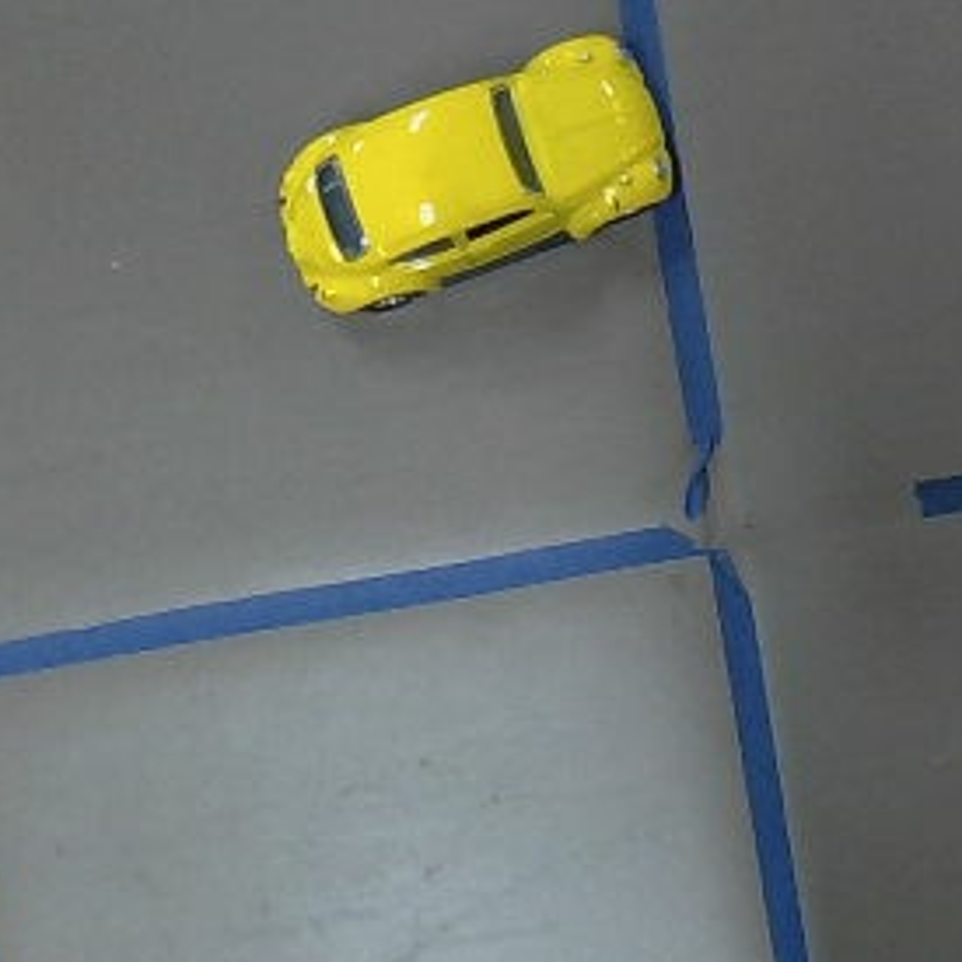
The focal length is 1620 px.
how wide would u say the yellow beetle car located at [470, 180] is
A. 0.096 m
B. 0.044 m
B
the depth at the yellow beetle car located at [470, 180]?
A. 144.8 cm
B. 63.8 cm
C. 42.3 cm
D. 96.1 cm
C
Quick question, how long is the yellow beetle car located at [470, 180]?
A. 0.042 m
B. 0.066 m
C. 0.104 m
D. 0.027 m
C
